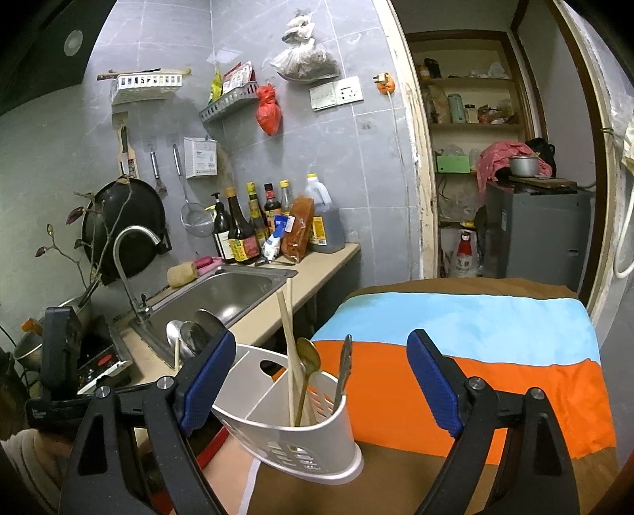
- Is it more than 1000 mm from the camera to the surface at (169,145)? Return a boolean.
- false
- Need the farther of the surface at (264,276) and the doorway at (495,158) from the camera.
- the doorway at (495,158)
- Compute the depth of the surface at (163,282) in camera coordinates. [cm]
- roughly 73.9 cm
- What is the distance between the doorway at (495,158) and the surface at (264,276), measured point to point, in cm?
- roughly 156.1 cm
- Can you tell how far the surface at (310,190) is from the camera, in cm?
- roughly 73.5 cm
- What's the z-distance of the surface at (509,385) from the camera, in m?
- roughly 0.215 m
